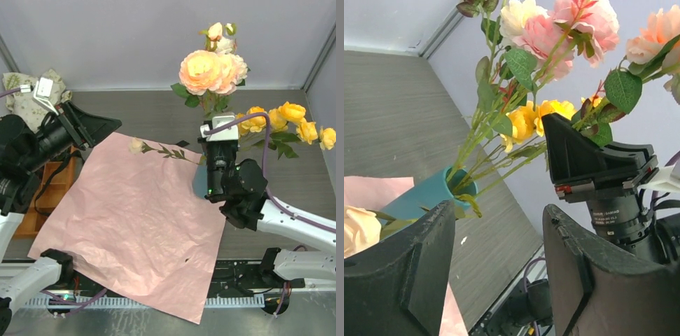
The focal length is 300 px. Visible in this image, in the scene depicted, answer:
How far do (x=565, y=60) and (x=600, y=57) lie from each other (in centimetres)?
4.1

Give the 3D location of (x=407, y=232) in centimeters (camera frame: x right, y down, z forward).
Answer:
(-3.5, 2.1, 9.9)

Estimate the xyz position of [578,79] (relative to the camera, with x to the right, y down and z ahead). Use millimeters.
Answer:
(177, -235, 817)

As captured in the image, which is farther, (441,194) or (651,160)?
(441,194)

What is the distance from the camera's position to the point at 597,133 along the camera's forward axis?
1.051 ft

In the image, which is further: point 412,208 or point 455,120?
point 455,120

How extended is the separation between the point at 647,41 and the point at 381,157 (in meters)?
0.564

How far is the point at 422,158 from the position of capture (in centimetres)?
73.9

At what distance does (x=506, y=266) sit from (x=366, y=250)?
2.372 feet

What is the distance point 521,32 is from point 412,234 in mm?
309

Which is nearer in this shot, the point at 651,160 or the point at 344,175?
the point at 651,160

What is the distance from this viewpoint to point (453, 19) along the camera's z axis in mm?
912

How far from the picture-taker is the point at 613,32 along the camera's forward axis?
0.979 ft

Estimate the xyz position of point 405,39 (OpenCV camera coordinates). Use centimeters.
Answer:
(-31.5, -38.1, 88.0)

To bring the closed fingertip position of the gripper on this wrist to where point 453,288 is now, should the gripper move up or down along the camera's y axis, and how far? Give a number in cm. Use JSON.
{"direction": "down", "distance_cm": 23.1}

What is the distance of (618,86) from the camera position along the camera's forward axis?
11.17 inches

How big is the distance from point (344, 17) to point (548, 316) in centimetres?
80.3

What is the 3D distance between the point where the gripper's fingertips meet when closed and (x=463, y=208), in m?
0.320

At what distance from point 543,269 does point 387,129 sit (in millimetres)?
568

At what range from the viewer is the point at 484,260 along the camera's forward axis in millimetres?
722

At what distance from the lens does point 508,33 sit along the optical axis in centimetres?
36.7

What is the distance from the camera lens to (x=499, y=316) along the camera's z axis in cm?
65.3

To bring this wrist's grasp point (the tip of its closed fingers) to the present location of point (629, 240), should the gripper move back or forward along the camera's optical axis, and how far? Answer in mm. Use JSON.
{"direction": "forward", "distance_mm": 171}

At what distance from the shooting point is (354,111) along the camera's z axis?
2.160 feet

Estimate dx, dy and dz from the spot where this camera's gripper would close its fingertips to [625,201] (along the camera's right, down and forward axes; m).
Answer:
(0.125, 0.016, 0.168)

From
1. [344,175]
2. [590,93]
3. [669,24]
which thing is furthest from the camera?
[590,93]

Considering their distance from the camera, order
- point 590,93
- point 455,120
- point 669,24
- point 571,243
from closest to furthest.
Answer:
point 571,243
point 669,24
point 590,93
point 455,120
